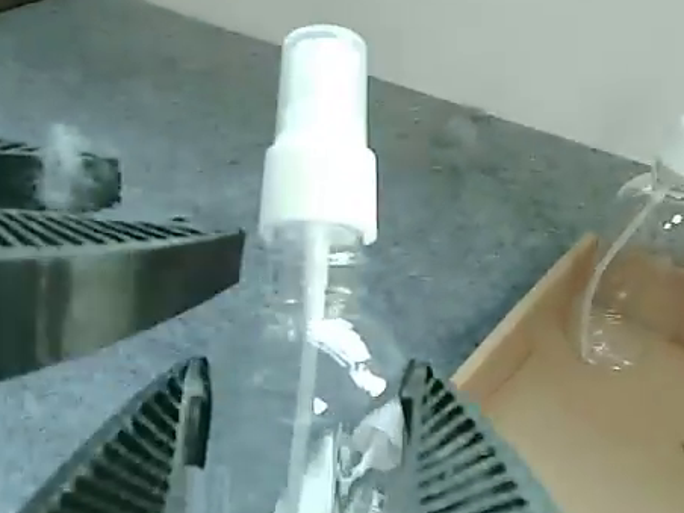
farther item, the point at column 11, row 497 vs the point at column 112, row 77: The point at column 112, row 77
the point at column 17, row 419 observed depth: 30 centimeters
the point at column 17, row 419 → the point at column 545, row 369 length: 24 centimeters
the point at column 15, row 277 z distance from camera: 9 centimeters
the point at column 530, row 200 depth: 42 centimeters
